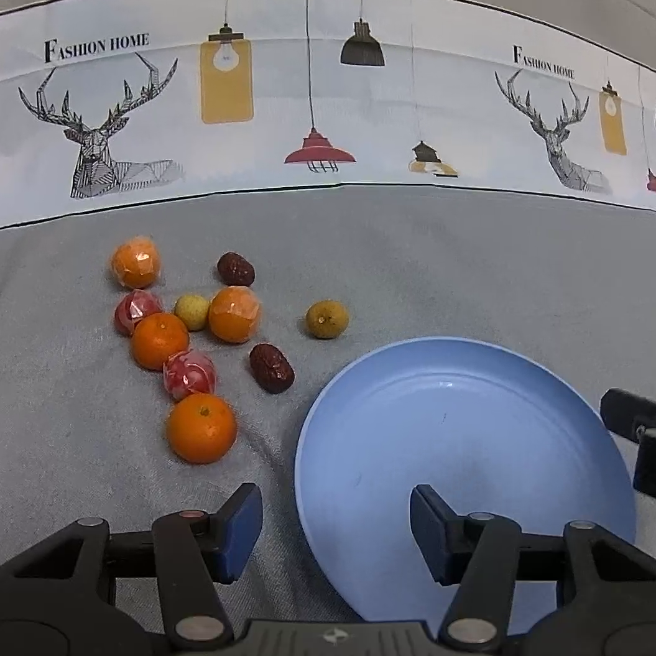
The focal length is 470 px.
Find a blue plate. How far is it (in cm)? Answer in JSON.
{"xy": [477, 415], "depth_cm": 28.6}
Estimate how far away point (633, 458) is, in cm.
27.8
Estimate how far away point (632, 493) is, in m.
0.23
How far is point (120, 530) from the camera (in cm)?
21.2
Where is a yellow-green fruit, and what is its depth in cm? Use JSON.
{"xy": [328, 319], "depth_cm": 30.9}
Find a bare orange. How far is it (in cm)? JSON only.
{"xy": [201, 428], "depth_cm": 23.6}
